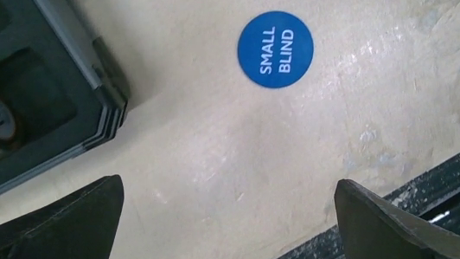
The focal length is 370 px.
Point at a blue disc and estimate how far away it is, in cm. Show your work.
Location: (275, 49)
Endpoints: (237, 50), (313, 50)
Apparent size = 313 − 237 = 76 px
Physical size ≈ 4.9 cm
Distance = focal length × physical size / apparent size = 370 × 4.9 / 76 = 23.9 cm
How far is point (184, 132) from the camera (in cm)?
25.2
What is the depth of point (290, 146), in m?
0.264
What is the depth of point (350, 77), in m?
0.252
